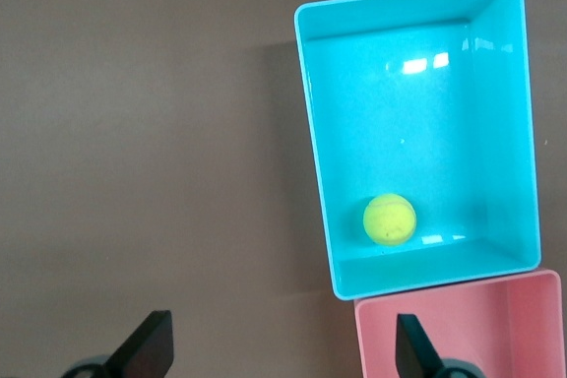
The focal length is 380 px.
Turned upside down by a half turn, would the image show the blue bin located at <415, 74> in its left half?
yes

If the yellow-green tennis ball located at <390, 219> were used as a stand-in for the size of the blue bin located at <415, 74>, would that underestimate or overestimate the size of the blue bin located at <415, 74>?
underestimate

